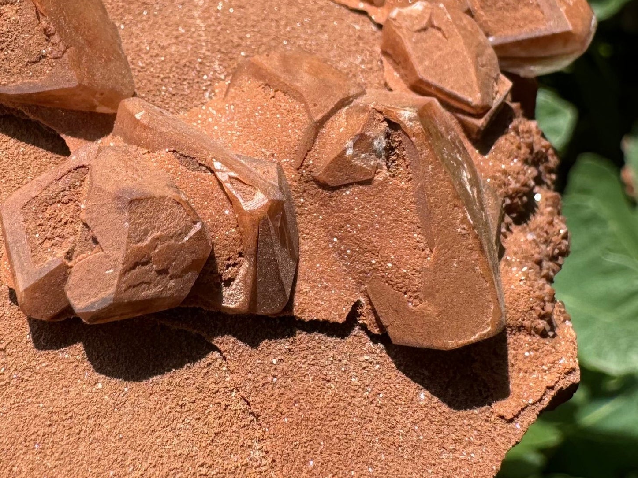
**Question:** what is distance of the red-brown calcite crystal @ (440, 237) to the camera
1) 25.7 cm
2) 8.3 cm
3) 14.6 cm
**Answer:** 3)

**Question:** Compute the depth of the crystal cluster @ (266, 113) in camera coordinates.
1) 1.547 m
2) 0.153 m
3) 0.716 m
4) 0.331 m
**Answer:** 2)

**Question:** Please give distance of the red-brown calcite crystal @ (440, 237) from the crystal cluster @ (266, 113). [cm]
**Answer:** 2.3 cm.

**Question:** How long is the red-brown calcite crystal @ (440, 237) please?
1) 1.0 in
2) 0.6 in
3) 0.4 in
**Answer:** 1)

